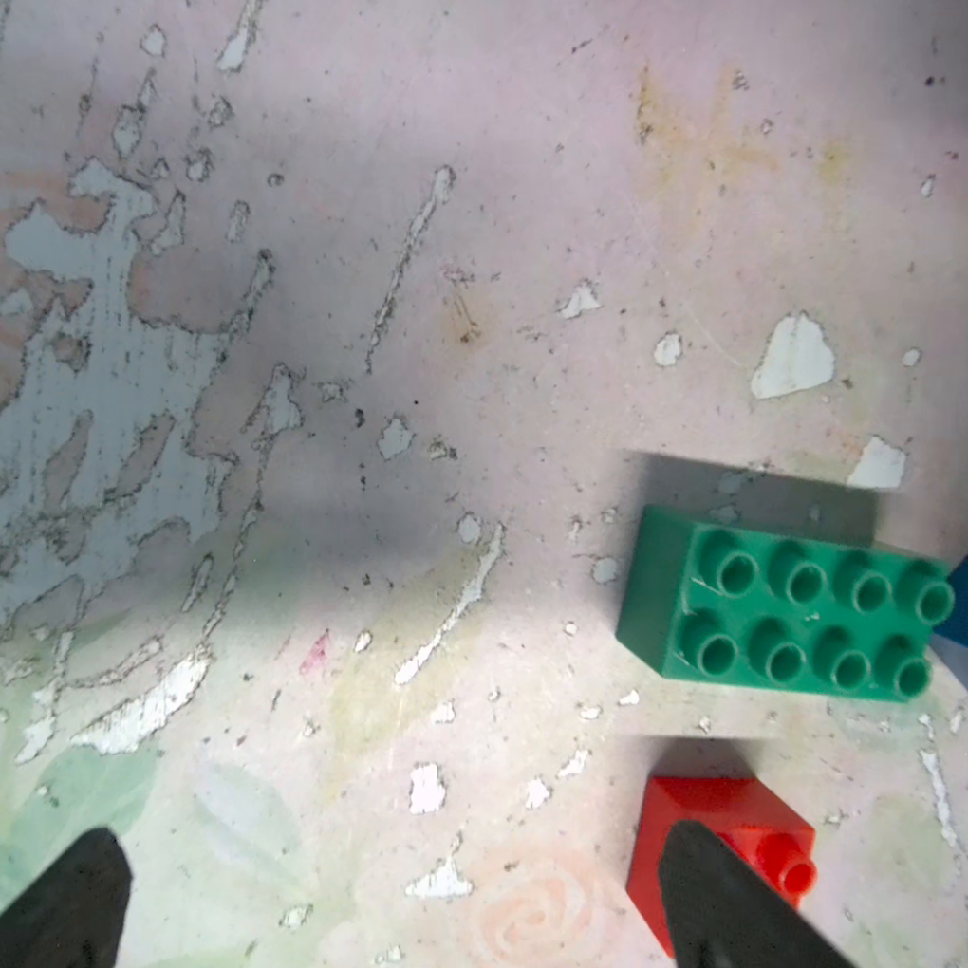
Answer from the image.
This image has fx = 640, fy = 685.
From this vantage point, how far off is the green brick at <744, 609>? Measure in metres. Leave out the unit. -> 0.132
If you measured the green brick at <744, 609> with a tape, what would you get along its longest side? Measure in metres. Leave out the unit. -> 0.065
